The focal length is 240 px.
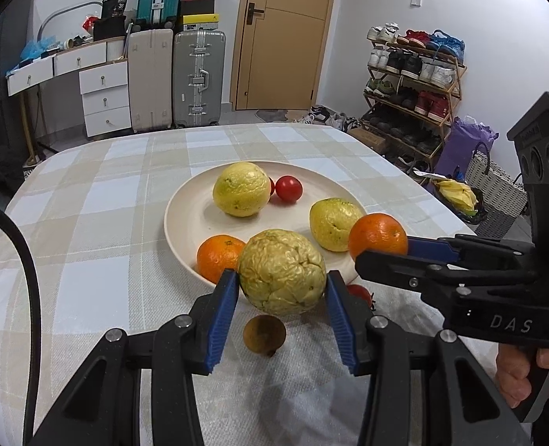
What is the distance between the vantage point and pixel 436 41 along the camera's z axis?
3.515ft

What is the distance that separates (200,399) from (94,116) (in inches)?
81.86

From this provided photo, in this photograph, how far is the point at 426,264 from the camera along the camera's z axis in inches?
3.81

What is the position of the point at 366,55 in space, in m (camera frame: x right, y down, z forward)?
(1.090, -1.996, 2.210)

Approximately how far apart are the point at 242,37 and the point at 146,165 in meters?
2.81

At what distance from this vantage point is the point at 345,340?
3.06 inches

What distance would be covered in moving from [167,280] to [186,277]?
0.065 ft

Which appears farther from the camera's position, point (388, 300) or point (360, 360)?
point (388, 300)

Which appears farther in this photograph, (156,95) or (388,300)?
(156,95)

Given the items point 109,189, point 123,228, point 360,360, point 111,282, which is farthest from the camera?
point 109,189

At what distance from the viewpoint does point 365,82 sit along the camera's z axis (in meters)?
2.38

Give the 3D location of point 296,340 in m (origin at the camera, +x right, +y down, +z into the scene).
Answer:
(0.018, 0.098, 0.183)

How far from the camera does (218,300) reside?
9.3 cm

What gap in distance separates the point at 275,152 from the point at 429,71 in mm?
1695

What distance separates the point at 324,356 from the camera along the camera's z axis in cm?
17.3

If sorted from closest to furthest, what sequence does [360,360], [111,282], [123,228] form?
[360,360] → [111,282] → [123,228]

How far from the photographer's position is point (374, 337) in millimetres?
70

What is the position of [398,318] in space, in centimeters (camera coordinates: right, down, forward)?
(12.0, 9.6, 20.1)

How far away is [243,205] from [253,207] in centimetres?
1.2

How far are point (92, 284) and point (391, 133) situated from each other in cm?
216.6

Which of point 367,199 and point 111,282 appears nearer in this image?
point 111,282

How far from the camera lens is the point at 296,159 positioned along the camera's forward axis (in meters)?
0.42

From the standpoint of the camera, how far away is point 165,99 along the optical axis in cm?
160.0
